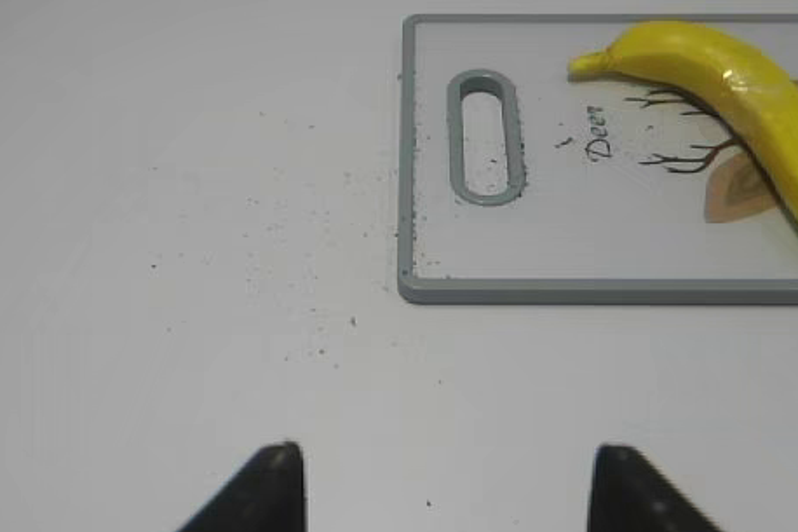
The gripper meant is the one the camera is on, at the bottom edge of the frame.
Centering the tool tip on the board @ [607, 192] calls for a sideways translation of 8.9 cm right.
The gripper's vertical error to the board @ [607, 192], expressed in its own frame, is 4.1 cm down.
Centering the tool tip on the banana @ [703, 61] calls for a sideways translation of 14.5 cm right.
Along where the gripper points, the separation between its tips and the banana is 38.4 cm.
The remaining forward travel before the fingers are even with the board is 33.9 cm.
